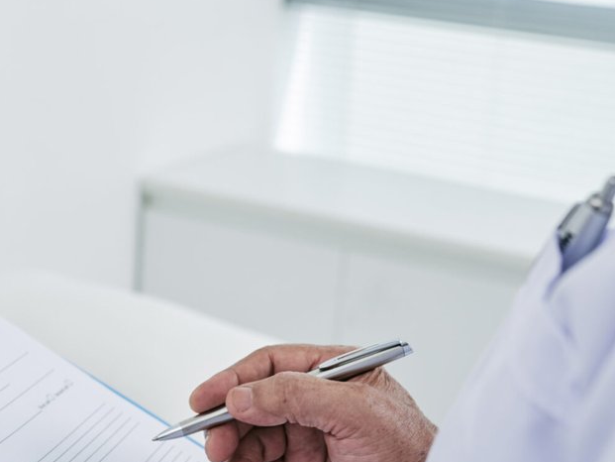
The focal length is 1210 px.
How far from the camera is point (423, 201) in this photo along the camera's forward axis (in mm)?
2675

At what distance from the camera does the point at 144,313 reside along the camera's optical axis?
1797 millimetres

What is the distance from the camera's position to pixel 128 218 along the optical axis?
265cm

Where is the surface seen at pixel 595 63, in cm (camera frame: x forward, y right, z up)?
(282, 63, 37)

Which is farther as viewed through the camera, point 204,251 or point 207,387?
point 204,251

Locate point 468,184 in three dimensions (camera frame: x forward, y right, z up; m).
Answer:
(2.86, 0.36, 0.10)

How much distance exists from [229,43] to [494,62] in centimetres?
61

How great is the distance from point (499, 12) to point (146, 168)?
2.89 ft

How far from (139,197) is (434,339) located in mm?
722

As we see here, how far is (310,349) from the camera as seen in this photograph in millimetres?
942

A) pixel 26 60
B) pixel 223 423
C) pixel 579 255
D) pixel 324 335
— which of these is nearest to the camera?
pixel 579 255

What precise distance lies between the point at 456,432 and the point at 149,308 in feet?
4.11

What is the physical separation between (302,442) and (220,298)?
1.76m

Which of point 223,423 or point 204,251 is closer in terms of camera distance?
point 223,423

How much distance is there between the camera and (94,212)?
250cm

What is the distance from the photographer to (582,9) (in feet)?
9.11

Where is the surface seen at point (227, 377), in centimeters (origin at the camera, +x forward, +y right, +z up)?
(91, -6, -11)

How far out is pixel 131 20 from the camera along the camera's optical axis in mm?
2454

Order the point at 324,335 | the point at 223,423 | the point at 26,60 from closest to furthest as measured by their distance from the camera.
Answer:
the point at 223,423 < the point at 26,60 < the point at 324,335

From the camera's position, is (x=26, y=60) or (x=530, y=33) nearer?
(x=26, y=60)

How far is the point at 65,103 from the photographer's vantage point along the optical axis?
7.62ft

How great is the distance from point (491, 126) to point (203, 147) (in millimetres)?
675

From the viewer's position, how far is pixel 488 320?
2.40 m
